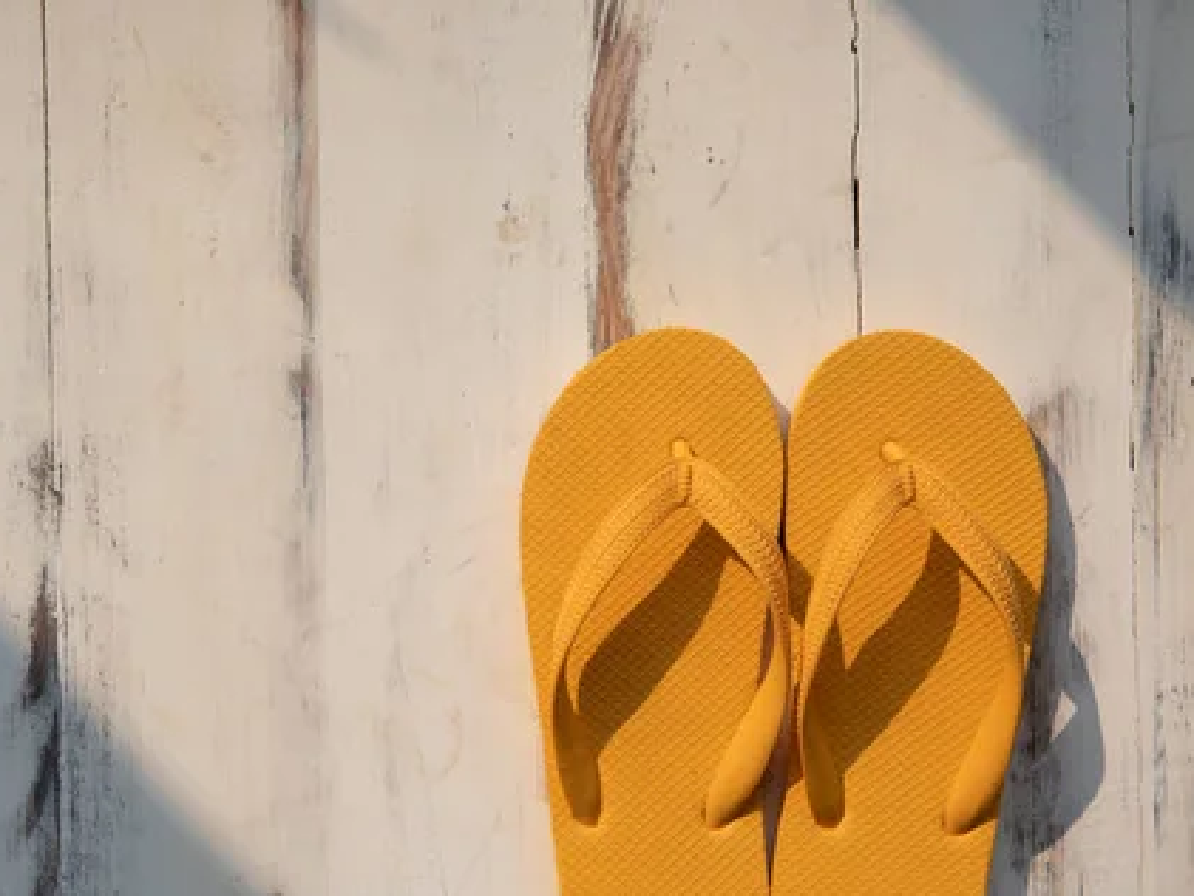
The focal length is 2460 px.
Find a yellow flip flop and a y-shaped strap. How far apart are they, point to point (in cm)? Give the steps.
Yellow flip flop: at (659, 659), depth ≈ 95.4 cm
Y-shaped strap: at (829, 602), depth ≈ 91.7 cm
Difference in the image plane ≈ 6.5 cm
Depth difference = 95.4 - 91.7 = 3.7 cm
Distance = √(difference in the image plane² + depth difference²) = √(6.5² + 3.7²) = 7.5 cm
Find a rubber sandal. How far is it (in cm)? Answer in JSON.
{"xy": [903, 662], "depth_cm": 95.7}
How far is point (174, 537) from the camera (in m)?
0.967
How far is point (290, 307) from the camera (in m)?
0.961
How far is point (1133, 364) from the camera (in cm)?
97.0
